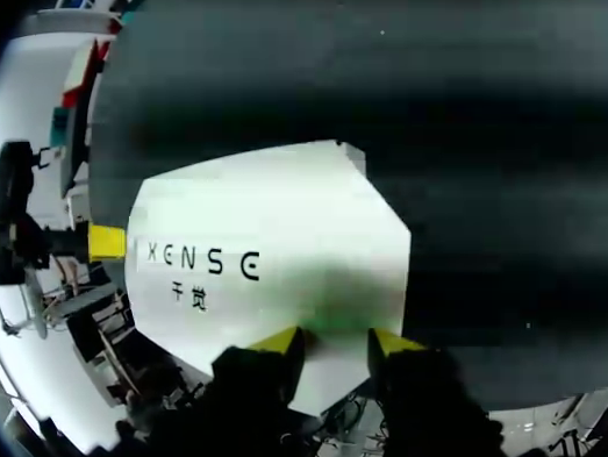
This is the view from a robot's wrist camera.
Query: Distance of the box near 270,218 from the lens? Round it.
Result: It's roughly 0.13 meters from the lens.
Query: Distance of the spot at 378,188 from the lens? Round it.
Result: It's roughly 0.14 meters from the lens.
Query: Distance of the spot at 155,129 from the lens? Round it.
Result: It's roughly 0.25 meters from the lens.
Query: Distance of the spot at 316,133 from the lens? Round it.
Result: It's roughly 0.15 meters from the lens.
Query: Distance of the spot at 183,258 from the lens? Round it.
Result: It's roughly 0.16 meters from the lens.
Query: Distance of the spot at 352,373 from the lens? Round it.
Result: It's roughly 0.12 meters from the lens.
